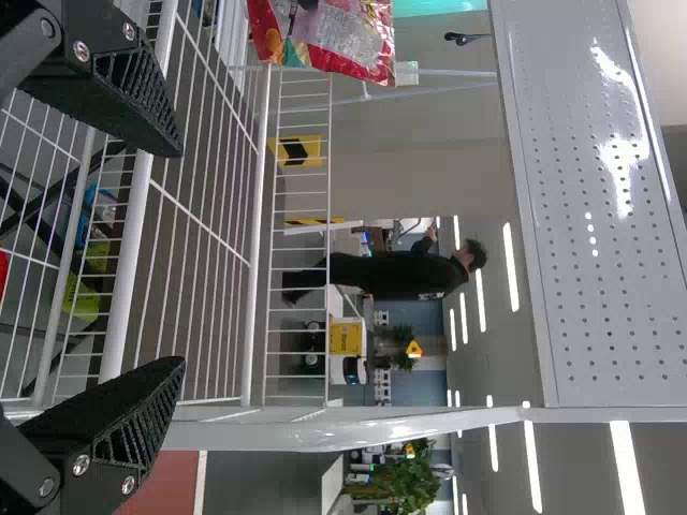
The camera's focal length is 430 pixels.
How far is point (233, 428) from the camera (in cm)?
24.3
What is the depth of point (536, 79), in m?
0.586
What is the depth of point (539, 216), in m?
0.527
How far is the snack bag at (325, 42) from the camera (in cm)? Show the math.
Actual span ≈ 20.3 cm
Edge pixels: (254, 42), (393, 42)
Span in pixels = 393 - 254 = 139 px
Distance from the camera = focal length * actual span / span in pixels = 430 * 20.3 / 139 = 62.8 cm
